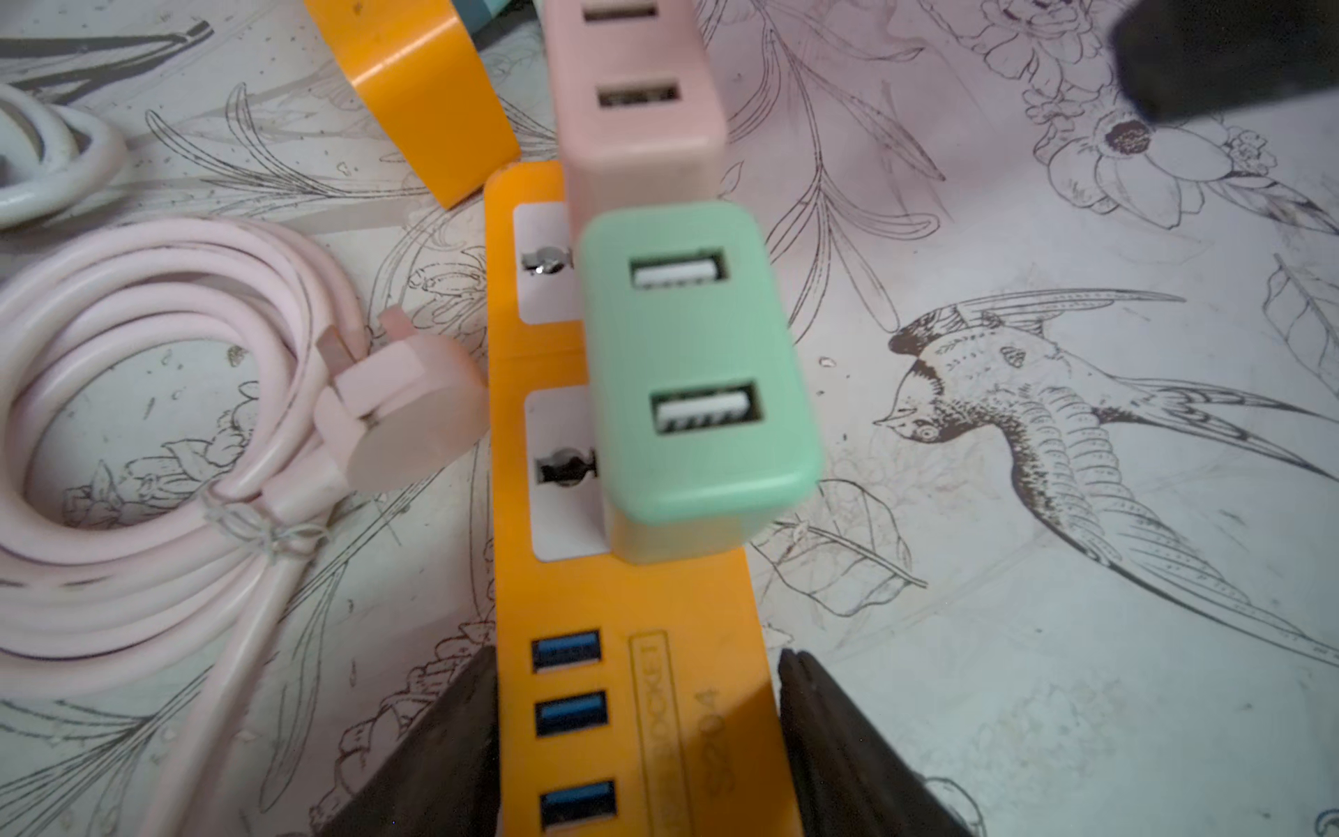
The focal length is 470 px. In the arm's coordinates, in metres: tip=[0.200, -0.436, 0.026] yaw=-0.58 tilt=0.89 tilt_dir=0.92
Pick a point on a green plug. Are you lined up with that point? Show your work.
Green plug: pixel (695, 364)
Spot straight below the gripper: (648, 675)
Error right in the image: about 0.000 m
Error up in the image: about 0.035 m
Image right, in the arm's axes = (cos(yaw), sin(yaw)) = (cos(-0.58), sin(-0.58)) = (0.836, -0.548)
Image up, in the arm's axes = (-sin(yaw), cos(yaw)) = (0.548, 0.836)
Move = error right * image right + error up * image up = 0.000 * (0.836, -0.548) + 0.035 * (0.548, 0.836) = (0.019, 0.029) m
New position = tip + move = (0.200, -0.436) + (0.019, 0.029) = (0.219, -0.407) m
Length of the move = sqrt(0.019^2 + 0.029^2) = 0.035 m
Lined up (within 0.02 m)? 0.035 >= 0.02, so no
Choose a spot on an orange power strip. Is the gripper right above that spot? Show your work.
Orange power strip: pixel (695, 601)
Spot straight below the gripper: (648, 675)
Error right in the image: about 0.006 m
Error up in the image: about 0.012 m
Image right, in the arm's axes = (cos(yaw), sin(yaw)) = (cos(-0.58), sin(-0.58)) = (0.836, -0.548)
Image up, in the arm's axes = (-sin(yaw), cos(yaw)) = (0.548, 0.836)
Move = error right * image right + error up * image up = 0.006 * (0.836, -0.548) + 0.012 * (0.548, 0.836) = (0.012, 0.007) m
New position = tip + move = (0.200, -0.436) + (0.012, 0.007) = (0.212, -0.429) m
Length of the move = sqrt(0.012^2 + 0.007^2) = 0.014 m
Lined up (within 0.02 m)? 0.014 < 0.02, so yes
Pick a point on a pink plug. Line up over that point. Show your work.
Pink plug: pixel (636, 137)
Spot straight below the gripper: (648, 675)
Error right in the image: about -0.008 m
Error up in the image: about 0.061 m
Image right, in the arm's axes = (cos(yaw), sin(yaw)) = (cos(-0.58), sin(-0.58)) = (0.836, -0.548)
Image up, in the arm's axes = (-sin(yaw), cos(yaw)) = (0.548, 0.836)
Move = error right * image right + error up * image up = -0.008 * (0.836, -0.548) + 0.061 * (0.548, 0.836) = (0.027, 0.055) m
New position = tip + move = (0.200, -0.436) + (0.027, 0.055) = (0.227, -0.381) m
Length of the move = sqrt(0.027^2 + 0.055^2) = 0.061 m
Lined up before the move (within 0.02 m)? 0.061 >= 0.02, so no
